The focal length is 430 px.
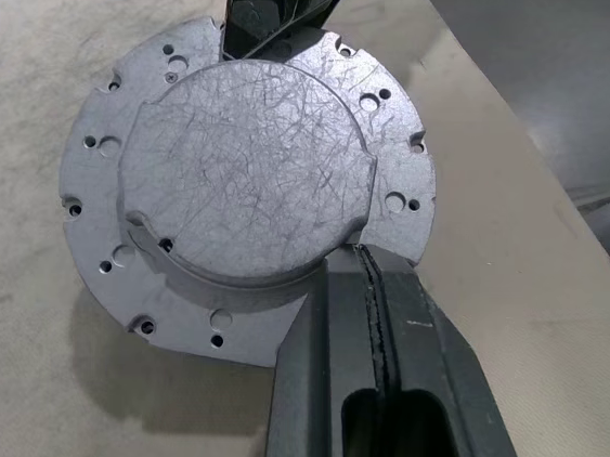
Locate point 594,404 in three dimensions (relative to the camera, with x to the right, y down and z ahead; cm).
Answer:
(7.5, 4.6, 10.8)

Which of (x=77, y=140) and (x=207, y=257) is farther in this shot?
(x=77, y=140)

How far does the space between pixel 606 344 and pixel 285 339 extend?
0.308 feet

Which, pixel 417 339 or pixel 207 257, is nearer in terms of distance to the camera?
pixel 417 339

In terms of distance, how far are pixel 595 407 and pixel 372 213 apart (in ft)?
0.250

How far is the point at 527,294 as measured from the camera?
4.90 inches

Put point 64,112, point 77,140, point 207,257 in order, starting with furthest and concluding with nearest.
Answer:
point 64,112 → point 77,140 → point 207,257

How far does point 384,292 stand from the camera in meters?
0.076

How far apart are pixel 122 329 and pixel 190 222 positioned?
4.3 cm

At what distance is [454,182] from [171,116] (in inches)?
3.56

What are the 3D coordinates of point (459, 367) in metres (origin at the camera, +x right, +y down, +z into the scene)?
(0.024, 0.021, 0.065)

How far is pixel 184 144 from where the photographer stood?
0.116 m

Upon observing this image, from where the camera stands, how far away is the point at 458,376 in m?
0.063

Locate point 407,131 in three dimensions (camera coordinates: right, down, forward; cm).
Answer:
(3.2, -3.0, 13.0)

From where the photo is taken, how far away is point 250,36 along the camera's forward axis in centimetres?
13.3

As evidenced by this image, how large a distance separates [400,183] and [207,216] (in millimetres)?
55

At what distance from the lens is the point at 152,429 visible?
11.8 centimetres

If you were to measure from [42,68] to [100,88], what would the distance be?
97 millimetres

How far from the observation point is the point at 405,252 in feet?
0.391

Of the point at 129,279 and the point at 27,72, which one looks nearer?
the point at 129,279

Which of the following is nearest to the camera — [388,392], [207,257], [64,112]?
[388,392]

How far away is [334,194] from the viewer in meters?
0.112

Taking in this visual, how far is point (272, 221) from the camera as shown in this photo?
0.359 feet
